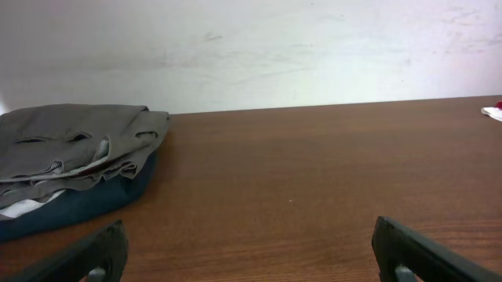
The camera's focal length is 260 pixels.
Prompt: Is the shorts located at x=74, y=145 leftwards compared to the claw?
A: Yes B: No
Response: A

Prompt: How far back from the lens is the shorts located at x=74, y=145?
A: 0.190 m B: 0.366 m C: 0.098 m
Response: B

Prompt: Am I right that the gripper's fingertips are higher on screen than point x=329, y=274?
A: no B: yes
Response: B

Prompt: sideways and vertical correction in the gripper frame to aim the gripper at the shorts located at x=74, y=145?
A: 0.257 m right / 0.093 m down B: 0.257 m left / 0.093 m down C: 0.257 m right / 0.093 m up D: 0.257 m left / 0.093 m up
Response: B

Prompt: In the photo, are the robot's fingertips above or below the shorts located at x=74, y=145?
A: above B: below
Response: B

